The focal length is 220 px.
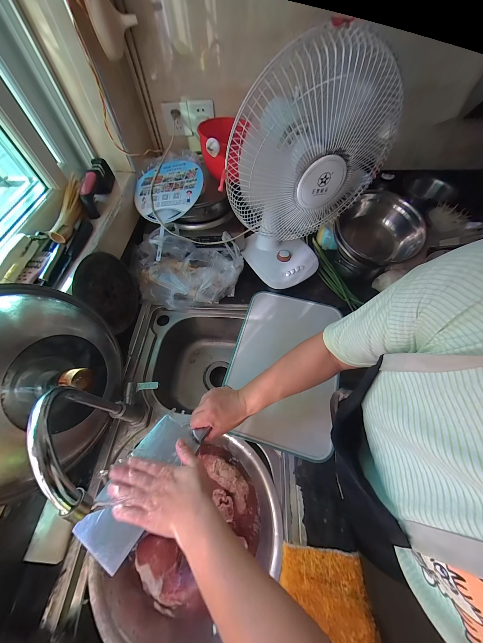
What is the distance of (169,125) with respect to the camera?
72.7 centimetres

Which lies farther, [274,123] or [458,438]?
[274,123]

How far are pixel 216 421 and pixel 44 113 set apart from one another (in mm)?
891

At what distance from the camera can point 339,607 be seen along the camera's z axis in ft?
1.157

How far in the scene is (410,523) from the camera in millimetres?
191

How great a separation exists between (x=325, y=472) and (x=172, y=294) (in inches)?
21.10

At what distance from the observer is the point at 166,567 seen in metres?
0.428

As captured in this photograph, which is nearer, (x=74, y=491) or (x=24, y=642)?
(x=74, y=491)

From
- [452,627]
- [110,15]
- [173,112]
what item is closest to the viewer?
[452,627]

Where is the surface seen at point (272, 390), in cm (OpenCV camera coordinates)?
(5.7, 12.7, 40.1)

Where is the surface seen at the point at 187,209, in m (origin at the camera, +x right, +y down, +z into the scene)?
(-0.160, -0.329, 0.640)

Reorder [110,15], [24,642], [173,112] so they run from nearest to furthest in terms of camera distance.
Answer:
[24,642] < [110,15] < [173,112]

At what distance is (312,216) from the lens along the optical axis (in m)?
0.504

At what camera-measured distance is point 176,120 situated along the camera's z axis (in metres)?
0.717

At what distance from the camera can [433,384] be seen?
0.678 ft

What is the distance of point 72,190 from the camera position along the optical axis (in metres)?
0.544

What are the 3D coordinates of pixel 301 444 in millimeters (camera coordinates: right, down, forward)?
(130, 268, 473)

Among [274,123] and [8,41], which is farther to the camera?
[8,41]

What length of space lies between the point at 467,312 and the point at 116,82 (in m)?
0.995

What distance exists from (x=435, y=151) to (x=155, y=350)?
124.8 cm

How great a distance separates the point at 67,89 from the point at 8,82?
4.37 inches

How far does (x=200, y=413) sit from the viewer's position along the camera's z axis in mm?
397

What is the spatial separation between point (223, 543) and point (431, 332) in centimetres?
33.3
